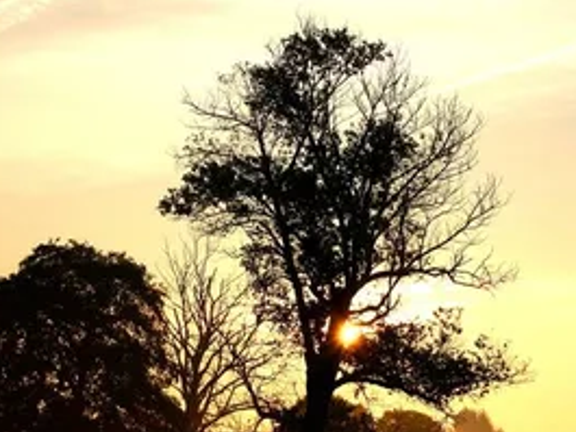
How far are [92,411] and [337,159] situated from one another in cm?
1265

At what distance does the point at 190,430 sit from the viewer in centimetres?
4448

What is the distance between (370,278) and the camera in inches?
1427

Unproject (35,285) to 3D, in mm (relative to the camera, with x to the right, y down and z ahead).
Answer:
(-8717, 2418, 42361)

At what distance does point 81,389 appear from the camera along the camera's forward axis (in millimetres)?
41352

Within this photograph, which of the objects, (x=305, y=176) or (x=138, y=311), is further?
(x=138, y=311)

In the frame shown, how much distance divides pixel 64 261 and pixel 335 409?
11.9 m

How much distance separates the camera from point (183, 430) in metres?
43.4

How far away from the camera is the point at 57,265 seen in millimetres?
43132

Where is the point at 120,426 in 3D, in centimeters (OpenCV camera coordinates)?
(-564, 715, 4108)

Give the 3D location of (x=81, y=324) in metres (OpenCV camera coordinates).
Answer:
(-7.16, 3.79, 42.35)

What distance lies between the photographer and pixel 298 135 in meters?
36.8

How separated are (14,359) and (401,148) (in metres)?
15.2

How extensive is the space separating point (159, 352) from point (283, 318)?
9.37 metres

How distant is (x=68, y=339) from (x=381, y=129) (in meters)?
13.7

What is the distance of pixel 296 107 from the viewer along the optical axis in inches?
1450

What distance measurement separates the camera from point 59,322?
41967 millimetres

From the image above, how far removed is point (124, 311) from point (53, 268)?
2932mm

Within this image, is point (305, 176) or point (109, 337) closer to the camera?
point (305, 176)

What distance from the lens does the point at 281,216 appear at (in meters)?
36.4
